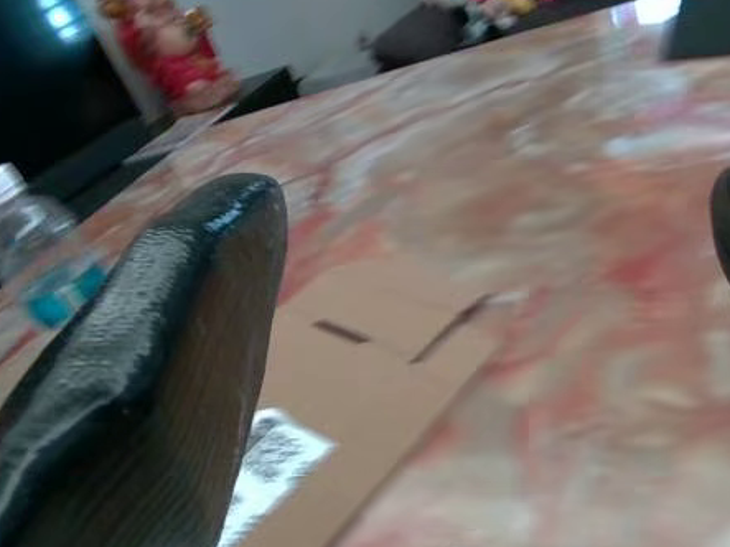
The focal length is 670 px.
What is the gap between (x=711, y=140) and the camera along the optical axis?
38.9 cm

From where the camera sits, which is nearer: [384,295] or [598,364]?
[598,364]

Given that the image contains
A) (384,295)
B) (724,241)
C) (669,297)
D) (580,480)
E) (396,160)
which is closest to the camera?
(724,241)

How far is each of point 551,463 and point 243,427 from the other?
0.190 meters

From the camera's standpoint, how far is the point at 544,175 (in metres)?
0.437

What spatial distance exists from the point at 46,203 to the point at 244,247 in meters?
0.390

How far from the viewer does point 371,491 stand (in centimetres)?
26.4

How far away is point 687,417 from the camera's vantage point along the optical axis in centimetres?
23.6

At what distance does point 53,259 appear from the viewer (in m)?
0.413

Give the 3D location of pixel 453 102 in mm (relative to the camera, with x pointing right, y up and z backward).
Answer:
(87, 166, -639)

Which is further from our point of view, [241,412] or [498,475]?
[498,475]

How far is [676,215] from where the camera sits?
34.0cm

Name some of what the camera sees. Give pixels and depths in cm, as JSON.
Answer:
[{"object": "cardboard", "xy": [376, 371], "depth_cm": 31.6}, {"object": "bottle", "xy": [30, 247], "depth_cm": 40.8}]

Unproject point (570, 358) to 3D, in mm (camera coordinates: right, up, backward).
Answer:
(88, -36, -284)

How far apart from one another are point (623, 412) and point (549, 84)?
1.326ft

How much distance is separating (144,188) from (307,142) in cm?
23.2

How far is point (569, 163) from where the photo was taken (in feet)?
1.434

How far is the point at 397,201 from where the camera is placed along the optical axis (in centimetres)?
49.5
